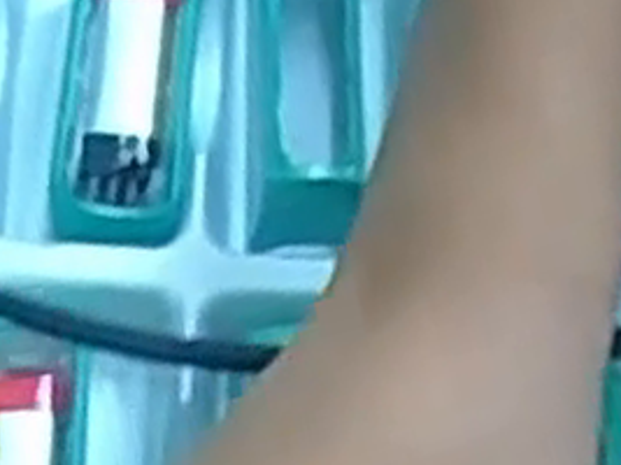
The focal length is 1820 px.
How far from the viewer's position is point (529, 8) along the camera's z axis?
31.0 centimetres

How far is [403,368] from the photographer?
269 millimetres

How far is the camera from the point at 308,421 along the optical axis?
0.884 ft

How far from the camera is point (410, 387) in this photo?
26.7 centimetres

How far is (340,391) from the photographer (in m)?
0.271

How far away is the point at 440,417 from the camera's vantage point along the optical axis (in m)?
0.263

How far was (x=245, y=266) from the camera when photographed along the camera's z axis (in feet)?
1.248

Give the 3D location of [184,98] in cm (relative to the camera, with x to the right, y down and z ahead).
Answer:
(-2.8, -3.0, 40.3)

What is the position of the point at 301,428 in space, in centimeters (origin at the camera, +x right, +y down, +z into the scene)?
(-0.1, 2.9, 27.0)

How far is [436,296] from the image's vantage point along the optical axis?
0.277 metres

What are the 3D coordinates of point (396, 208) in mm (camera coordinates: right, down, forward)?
(14, -4, 287)

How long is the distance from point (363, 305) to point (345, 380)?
1.3 cm

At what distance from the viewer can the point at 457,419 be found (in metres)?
0.262

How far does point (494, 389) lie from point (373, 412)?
0.018 m

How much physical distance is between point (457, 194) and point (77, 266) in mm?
115

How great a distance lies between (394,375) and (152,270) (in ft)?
0.394
